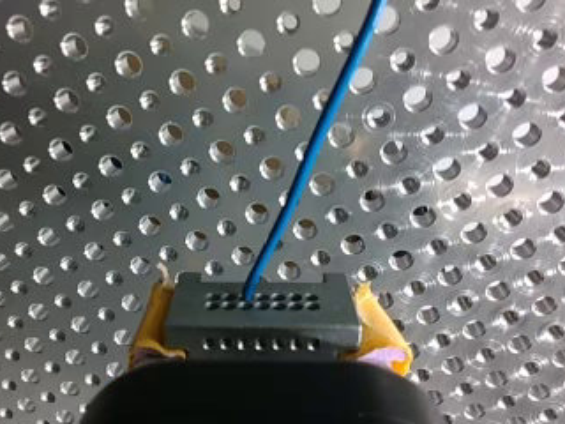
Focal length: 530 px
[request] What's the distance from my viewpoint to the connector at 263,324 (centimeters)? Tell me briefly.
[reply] The depth of the connector at 263,324 is 12 centimeters.
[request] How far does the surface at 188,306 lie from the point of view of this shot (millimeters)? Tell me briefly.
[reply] In camera coordinates, the surface at 188,306 has a depth of 124 millimeters.
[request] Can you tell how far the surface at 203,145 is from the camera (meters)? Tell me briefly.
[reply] The distance from the camera to the surface at 203,145 is 0.20 meters.
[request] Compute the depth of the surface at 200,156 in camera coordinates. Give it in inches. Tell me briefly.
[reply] Relative to the camera, the surface at 200,156 sits at a depth of 8 inches.
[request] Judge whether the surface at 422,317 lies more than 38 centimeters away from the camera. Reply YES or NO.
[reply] NO.
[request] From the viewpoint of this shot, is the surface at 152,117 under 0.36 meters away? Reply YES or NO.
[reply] YES.
